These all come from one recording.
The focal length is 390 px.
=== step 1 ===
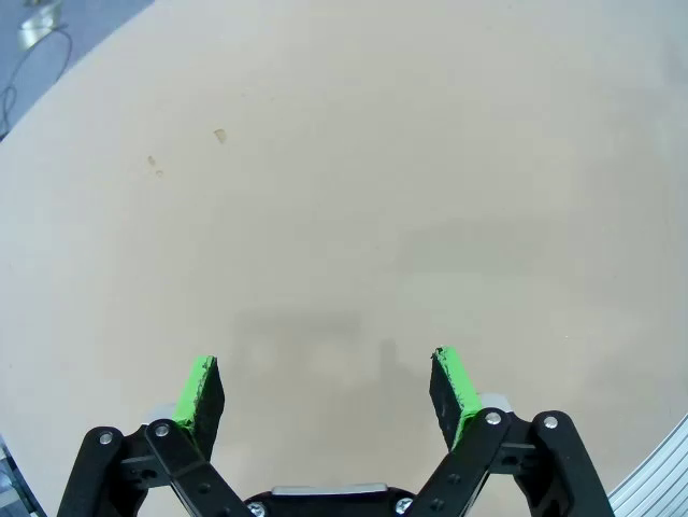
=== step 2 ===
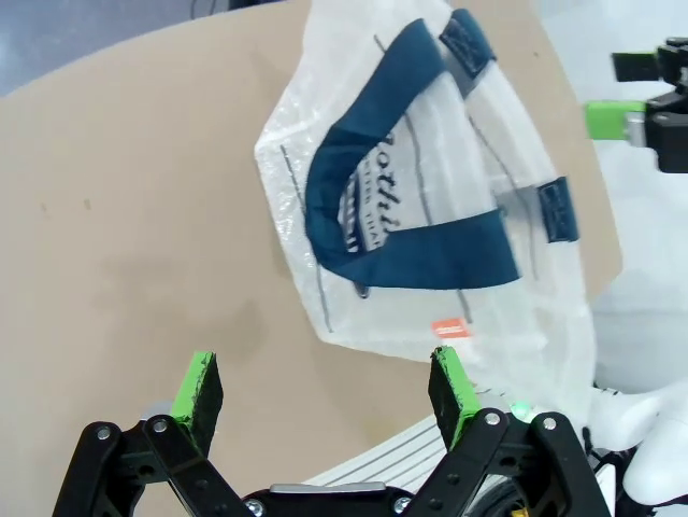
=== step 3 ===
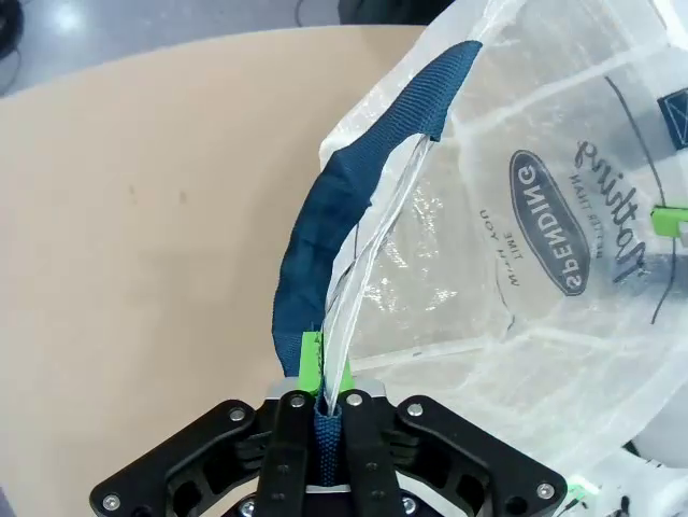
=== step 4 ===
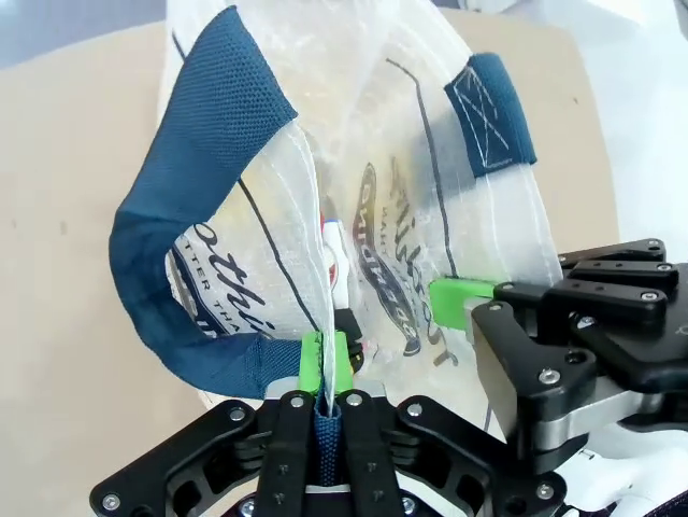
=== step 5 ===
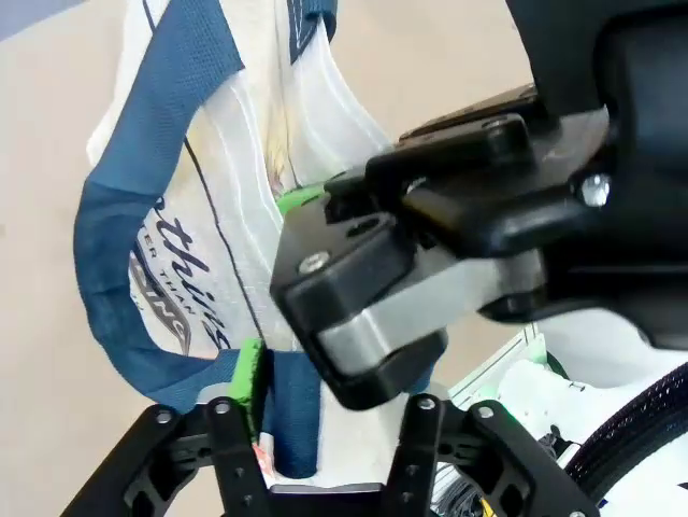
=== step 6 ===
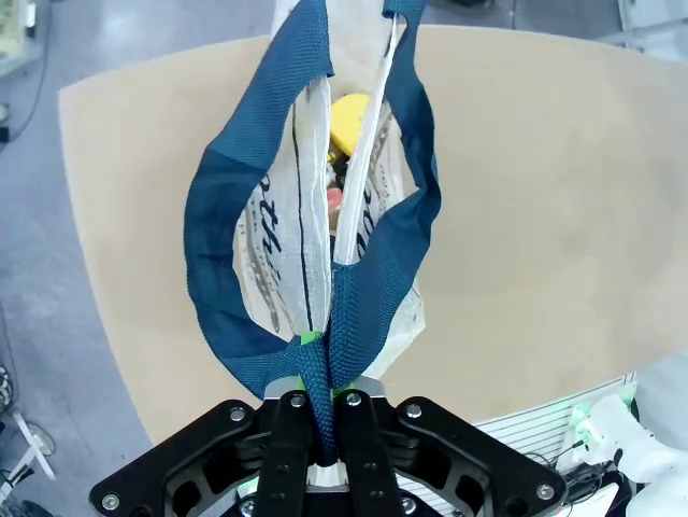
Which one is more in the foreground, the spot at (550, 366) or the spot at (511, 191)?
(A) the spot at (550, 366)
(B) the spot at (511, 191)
B
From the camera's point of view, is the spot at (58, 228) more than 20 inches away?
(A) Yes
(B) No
A
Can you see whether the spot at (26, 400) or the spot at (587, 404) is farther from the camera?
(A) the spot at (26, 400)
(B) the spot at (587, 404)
A
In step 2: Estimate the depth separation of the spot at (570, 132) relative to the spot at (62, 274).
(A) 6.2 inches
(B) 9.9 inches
B
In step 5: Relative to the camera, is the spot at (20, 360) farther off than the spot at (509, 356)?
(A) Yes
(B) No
B
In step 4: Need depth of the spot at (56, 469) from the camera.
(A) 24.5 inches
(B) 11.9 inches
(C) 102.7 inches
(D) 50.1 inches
B
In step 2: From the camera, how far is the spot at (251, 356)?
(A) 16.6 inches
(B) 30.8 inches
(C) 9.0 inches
A
